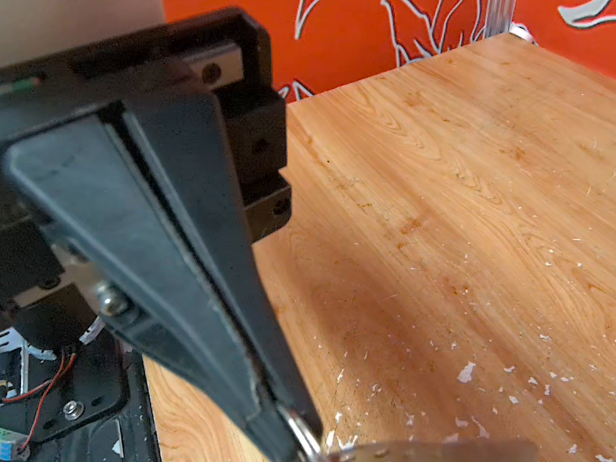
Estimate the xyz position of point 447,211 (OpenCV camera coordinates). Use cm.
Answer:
(15.4, -1.9, 45.4)

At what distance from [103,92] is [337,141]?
0.49 metres

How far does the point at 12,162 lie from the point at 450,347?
317mm

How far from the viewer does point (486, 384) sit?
30.7cm

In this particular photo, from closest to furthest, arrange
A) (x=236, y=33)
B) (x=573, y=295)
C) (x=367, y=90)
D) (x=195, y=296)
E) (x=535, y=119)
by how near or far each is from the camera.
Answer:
(x=195, y=296) → (x=236, y=33) → (x=573, y=295) → (x=535, y=119) → (x=367, y=90)

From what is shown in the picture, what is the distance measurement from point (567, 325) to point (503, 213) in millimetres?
141

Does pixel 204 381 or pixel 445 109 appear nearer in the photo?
pixel 204 381

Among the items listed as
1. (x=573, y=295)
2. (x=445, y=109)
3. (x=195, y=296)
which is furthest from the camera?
(x=445, y=109)

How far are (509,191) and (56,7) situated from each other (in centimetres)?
45.8

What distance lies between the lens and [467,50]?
2.446 ft

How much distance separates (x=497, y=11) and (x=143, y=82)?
2.834 feet

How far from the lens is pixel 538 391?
297 millimetres

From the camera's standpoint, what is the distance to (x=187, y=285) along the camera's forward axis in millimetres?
88

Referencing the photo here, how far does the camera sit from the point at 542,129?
540 mm

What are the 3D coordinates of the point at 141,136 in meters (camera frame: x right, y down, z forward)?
(-0.036, -0.019, 0.098)

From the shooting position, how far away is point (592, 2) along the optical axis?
2.094 feet

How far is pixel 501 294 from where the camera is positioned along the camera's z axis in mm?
365

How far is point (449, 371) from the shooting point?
32.0 cm

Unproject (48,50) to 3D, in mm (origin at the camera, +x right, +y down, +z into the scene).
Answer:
(-63, -41, 114)

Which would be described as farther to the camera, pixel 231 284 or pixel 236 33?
pixel 236 33

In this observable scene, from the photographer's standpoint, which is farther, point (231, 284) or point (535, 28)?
point (535, 28)

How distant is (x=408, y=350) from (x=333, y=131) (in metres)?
0.35

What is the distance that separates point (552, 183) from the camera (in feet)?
1.52
